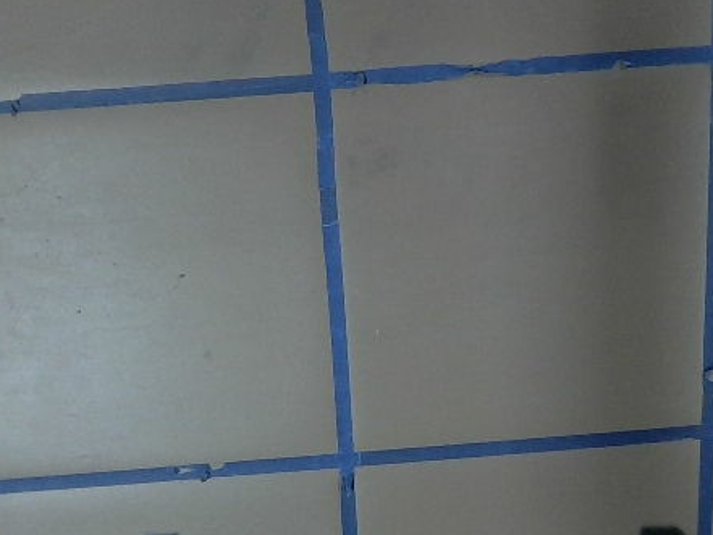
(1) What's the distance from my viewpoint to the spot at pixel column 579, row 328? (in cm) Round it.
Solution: The spot at pixel column 579, row 328 sits about 48 cm away.
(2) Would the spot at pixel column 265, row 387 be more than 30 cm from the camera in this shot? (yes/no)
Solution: yes
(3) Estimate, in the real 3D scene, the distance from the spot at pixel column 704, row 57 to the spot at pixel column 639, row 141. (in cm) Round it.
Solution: Somewhere around 6 cm.
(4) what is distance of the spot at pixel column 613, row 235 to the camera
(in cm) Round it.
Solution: Roughly 47 cm.
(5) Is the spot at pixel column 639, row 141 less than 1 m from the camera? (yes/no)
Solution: yes
